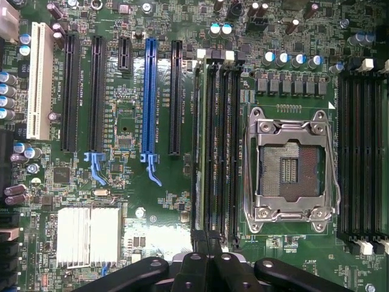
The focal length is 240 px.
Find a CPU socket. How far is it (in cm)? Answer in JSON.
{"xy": [291, 164], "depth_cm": 20.0}
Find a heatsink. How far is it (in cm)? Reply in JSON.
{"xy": [88, 236], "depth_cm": 17.9}
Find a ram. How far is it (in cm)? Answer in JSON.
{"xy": [199, 139], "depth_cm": 19.3}
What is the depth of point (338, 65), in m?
0.201
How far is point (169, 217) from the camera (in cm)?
19.3
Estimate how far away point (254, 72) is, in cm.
20.2
